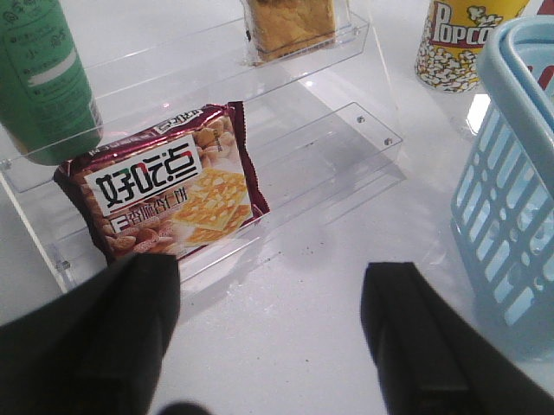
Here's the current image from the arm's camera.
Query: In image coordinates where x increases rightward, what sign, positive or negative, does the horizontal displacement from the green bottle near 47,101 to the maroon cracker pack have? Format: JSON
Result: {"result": "positive"}
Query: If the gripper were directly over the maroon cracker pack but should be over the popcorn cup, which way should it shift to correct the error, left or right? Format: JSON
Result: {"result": "right"}
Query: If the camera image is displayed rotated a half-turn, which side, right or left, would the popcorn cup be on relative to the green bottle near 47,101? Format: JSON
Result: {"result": "left"}
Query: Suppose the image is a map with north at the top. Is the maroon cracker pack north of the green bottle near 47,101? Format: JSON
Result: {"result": "no"}
